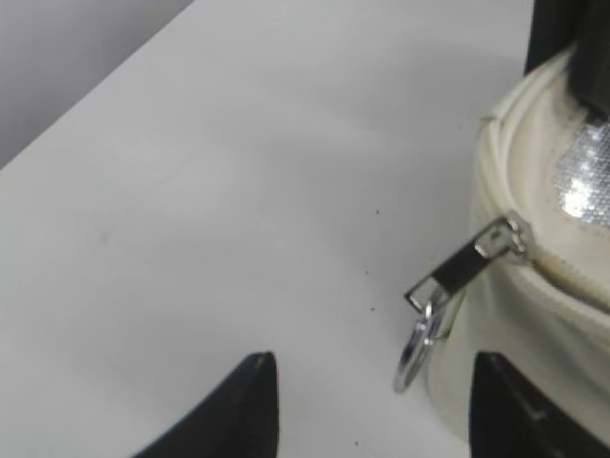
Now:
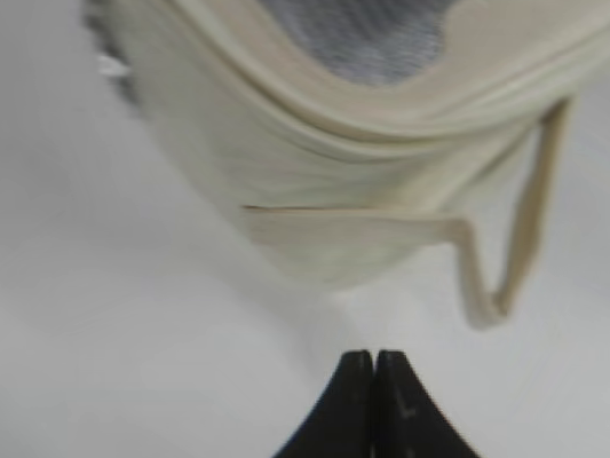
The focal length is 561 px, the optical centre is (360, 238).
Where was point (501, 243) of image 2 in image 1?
out of view
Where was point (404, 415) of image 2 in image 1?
on the gripper
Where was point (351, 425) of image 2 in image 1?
on the gripper
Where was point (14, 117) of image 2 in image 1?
[302, 455]
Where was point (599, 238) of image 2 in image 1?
out of view
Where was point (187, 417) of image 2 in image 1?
out of view
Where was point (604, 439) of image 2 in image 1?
out of view
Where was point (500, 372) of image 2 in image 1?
out of view
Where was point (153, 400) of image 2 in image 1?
out of view
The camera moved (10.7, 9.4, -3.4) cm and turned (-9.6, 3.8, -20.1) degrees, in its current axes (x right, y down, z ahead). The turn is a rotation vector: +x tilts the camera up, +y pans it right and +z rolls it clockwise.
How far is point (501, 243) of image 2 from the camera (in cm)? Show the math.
In image 1: out of view, so can't triangulate
Depth ≈ 29.2 cm
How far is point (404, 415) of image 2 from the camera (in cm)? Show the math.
In image 1: it moves with the camera, so can't triangulate
Depth ≈ 9.0 cm
